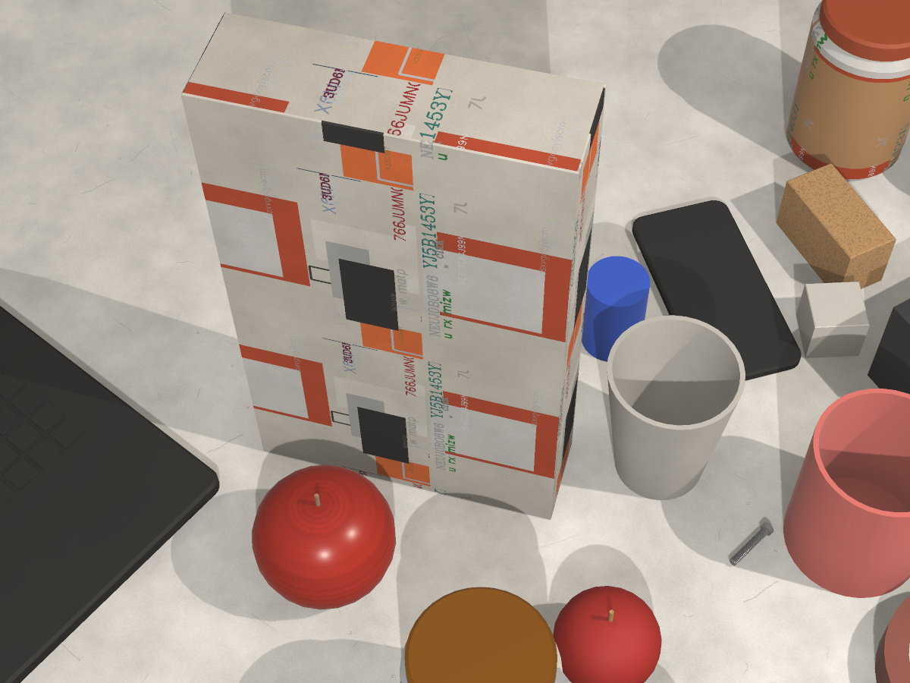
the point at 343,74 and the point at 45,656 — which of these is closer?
the point at 343,74

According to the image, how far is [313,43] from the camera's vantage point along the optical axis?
0.701m

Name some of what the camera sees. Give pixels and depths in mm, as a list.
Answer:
- box [401, 253]: 735 mm
- bolt [752, 542]: 896 mm

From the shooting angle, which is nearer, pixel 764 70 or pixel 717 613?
pixel 717 613

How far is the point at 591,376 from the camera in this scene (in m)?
0.974

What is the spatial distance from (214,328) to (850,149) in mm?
456

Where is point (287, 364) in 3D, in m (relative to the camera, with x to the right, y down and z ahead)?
(-0.096, 0.013, 0.851)

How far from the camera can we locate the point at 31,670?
859 millimetres

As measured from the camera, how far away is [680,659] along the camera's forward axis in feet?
2.825

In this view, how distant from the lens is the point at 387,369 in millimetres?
826

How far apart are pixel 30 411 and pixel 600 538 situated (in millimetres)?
369

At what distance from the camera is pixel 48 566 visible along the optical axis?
88.8 centimetres

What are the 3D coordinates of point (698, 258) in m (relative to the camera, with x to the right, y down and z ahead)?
(0.166, -0.057, 1.019)

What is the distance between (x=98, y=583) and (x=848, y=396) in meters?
0.449

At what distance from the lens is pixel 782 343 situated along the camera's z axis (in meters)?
0.977

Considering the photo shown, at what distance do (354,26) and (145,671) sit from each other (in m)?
0.543

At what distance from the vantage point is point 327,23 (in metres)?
1.169
